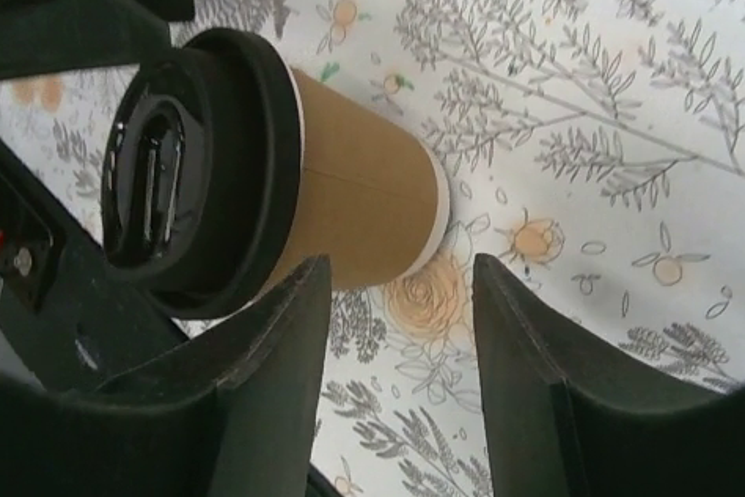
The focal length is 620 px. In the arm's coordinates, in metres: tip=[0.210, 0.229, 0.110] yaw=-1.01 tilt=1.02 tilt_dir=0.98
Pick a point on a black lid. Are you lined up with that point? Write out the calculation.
Black lid: pixel (201, 175)
Going straight down, the gripper lands at: (545, 245)
Error right in the image ≈ -0.046 m
Error up in the image ≈ 0.022 m
Image right, in the arm's axes = (cos(yaw), sin(yaw)) = (cos(-1.01), sin(-1.01)) = (0.532, -0.847)
Image up, in the arm's axes = (-sin(yaw), cos(yaw)) = (0.847, 0.532)
Move = error right · image right + error up · image up = -0.046 · (0.532, -0.847) + 0.022 · (0.847, 0.532) = (-0.006, 0.051) m
Goal = tip + move = (0.210, 0.229) + (-0.006, 0.051) = (0.204, 0.280) m
Distance to move = √((-0.006)² + 0.051²) = 0.051 m
Lined up (within 0.02 m)? 0.051 ≥ 0.02, so no
